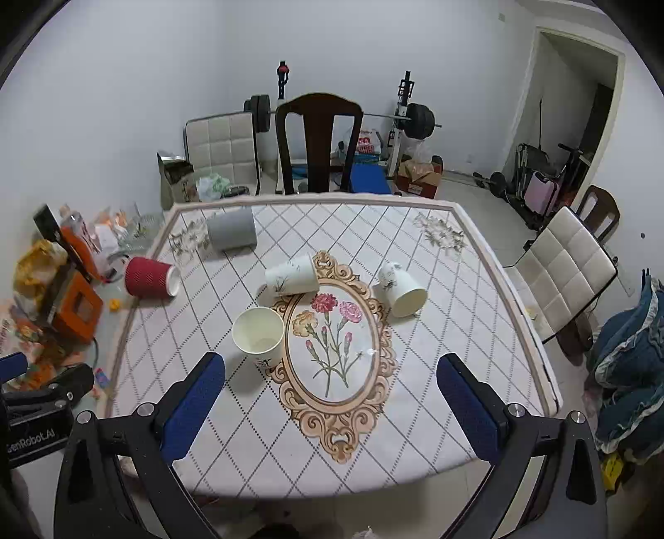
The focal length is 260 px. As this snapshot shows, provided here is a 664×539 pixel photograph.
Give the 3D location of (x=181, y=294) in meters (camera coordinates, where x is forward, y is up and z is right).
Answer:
(0.472, -0.026, -0.312)

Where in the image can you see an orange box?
(77,309)

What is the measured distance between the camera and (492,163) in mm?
2440

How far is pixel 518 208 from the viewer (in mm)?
2254

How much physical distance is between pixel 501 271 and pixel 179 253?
0.824 m

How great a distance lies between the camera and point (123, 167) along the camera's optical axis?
0.651m

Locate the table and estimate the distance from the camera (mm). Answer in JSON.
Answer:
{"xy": [477, 265], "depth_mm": 581}

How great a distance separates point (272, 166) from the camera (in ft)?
7.677

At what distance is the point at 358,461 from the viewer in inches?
11.97

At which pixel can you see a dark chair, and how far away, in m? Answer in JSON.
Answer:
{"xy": [318, 143], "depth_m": 1.152}

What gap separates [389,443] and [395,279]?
0.925 ft

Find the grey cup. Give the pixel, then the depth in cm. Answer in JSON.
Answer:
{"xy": [231, 229], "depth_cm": 50.8}

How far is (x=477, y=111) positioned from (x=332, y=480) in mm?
3073

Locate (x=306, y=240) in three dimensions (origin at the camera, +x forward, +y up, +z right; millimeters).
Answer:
(593, 97, -56)

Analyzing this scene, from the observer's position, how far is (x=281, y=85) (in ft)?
5.025

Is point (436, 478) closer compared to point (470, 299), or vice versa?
point (470, 299)

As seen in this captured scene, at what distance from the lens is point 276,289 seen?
0.450 meters

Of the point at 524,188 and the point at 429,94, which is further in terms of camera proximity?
the point at 524,188

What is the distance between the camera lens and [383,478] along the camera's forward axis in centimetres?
28.6

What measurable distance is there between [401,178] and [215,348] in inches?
86.43

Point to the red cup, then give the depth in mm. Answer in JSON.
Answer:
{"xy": [150, 278], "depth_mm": 414}

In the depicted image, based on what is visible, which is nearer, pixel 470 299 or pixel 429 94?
pixel 470 299
